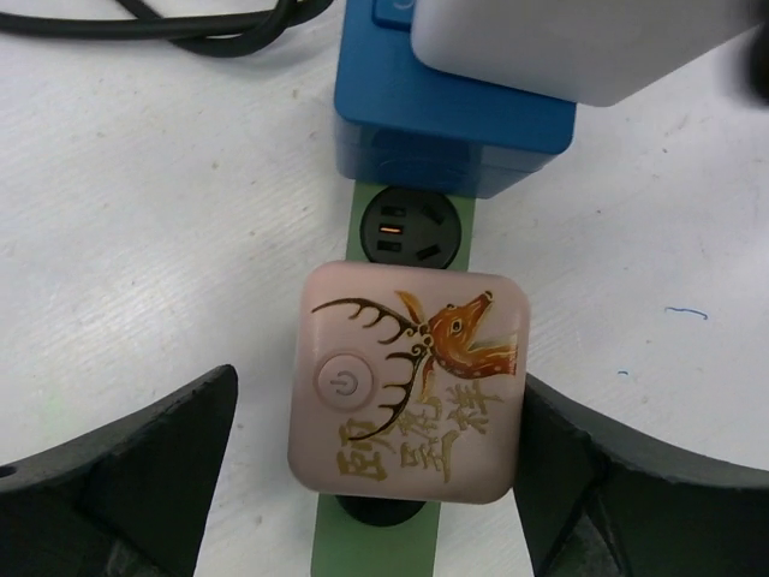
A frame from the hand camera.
- If the photo were rotated 90 degrees clockwise, which would be further right: the green power strip or the blue cube located at (x=417, y=126)?
= the blue cube
- Using a depth slice that isolates whichever of the green power strip and the blue cube located at (x=417, y=126) is nearer, would the slice contain the blue cube located at (x=417, y=126)?
= yes
- Judging sizes from this photo as if everything were the same distance away, would you underestimate or overestimate the size of the green power strip relative to the blue cube located at (x=417, y=126)?
= underestimate
- After rotating the image 180 degrees, would the green power strip be shown higher than the blue cube located at (x=417, y=126)?
= yes
